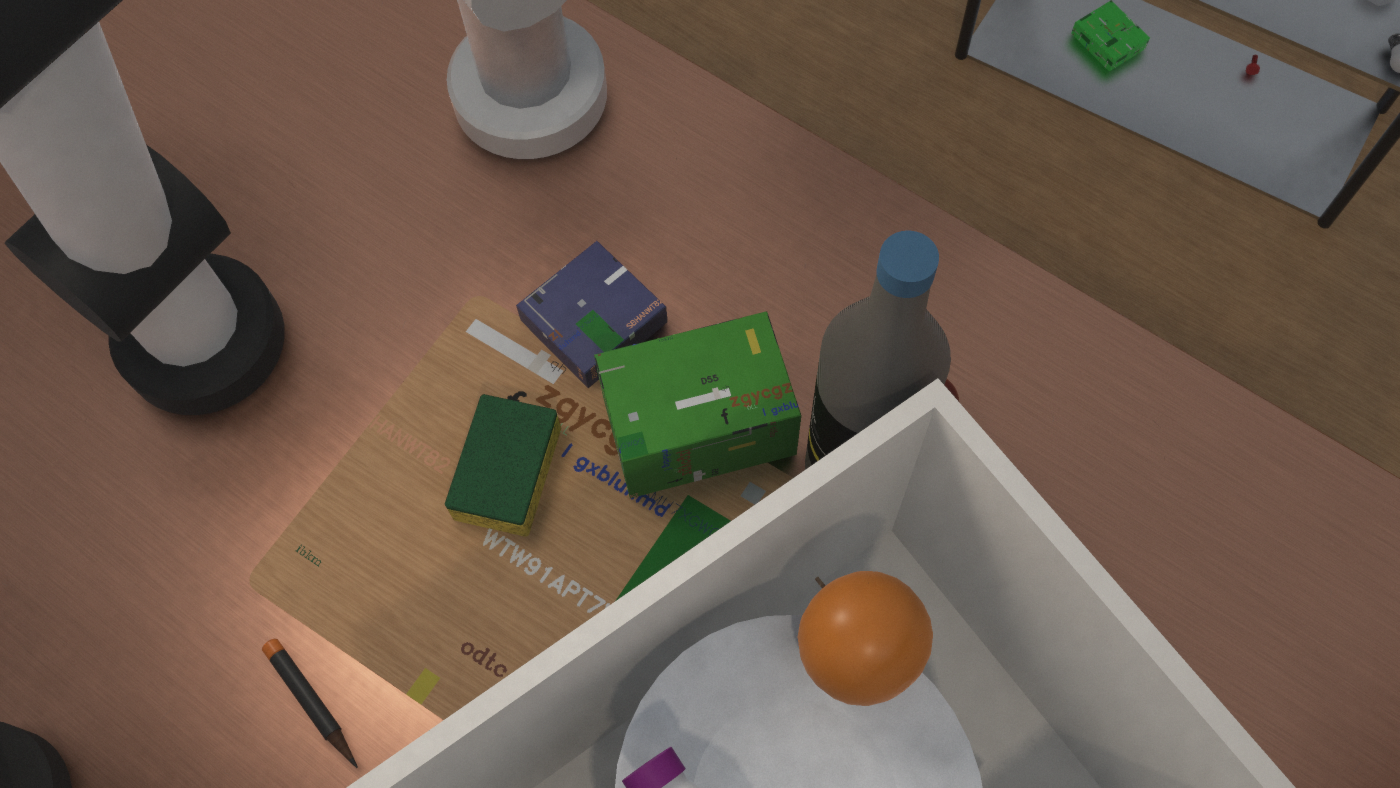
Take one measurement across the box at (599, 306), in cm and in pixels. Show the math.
Physical size ≈ 8.3 cm
Edges: (549, 349), (635, 277)
Size in pixels = sqrt((635 - 549)^2 + (349 - 277)^2) = 112 px
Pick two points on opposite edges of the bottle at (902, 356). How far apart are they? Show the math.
Physical size ≈ 7.5 cm
Edges: (821, 344), (950, 363)
Size in pixels = sqrt((950 - 821)^2 + (363 - 344)^2) = 130 px
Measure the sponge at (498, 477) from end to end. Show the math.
Physical size ≈ 9.1 cm
Edges: (484, 526), (522, 402)
Size in pixels = sqrt((522 - 484)^2 + (526 - 402)^2) = 130 px
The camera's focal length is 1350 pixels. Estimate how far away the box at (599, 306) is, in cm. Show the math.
Distance = focal length * physical size / size in pixels = 1350 * 8.3 / 112 = 100.0 cm
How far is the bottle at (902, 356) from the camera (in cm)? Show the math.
Distance = focal length * physical size / size in pixels = 1350 * 7.5 / 130 = 77.9 cm
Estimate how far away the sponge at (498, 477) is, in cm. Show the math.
Distance = focal length * physical size / size in pixels = 1350 * 9.1 / 130 = 94.5 cm
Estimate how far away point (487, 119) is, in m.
1.044
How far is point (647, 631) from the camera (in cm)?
73.4
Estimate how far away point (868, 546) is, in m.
0.929
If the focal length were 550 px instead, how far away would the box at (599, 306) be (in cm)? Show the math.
Distance = focal length * physical size / size in pixels = 550 * 8.3 / 112 = 40.8 cm
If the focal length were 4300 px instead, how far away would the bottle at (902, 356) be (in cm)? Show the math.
Distance = focal length * physical size / size in pixels = 4300 * 7.5 / 130 = 248.1 cm
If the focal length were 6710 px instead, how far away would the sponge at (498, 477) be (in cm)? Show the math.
Distance = focal length * physical size / size in pixels = 6710 * 9.1 / 130 = 469.7 cm
